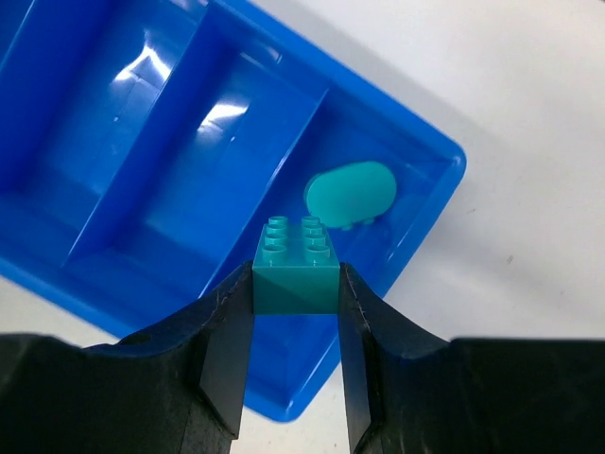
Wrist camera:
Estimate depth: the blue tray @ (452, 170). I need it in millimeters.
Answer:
Approx. 210 mm
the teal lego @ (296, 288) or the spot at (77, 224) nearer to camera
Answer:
The teal lego @ (296, 288)
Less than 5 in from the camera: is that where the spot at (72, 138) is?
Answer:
Nope
